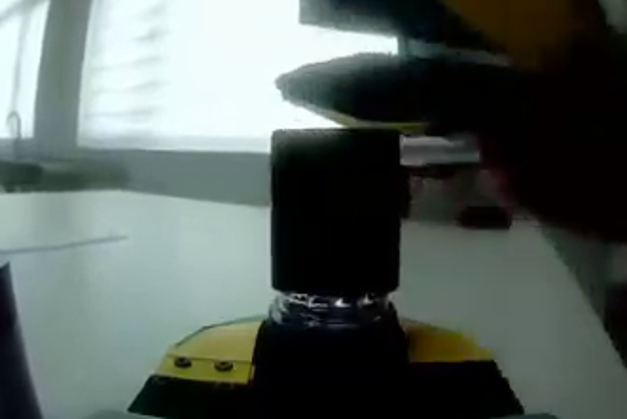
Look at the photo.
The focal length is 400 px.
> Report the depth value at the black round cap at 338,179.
93 mm, roughly.
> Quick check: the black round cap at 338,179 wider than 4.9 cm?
No
